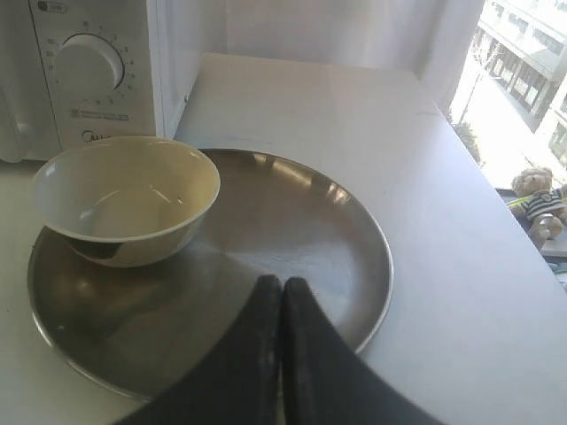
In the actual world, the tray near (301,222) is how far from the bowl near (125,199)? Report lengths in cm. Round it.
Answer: ~15 centimeters
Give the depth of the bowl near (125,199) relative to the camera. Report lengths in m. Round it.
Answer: ~0.36 meters
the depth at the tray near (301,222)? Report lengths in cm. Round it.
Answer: ~37 centimeters
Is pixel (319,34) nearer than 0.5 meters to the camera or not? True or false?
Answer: false
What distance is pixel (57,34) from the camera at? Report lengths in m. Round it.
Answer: ~0.31 meters
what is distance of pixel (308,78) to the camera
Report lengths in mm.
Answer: ~668 millimeters
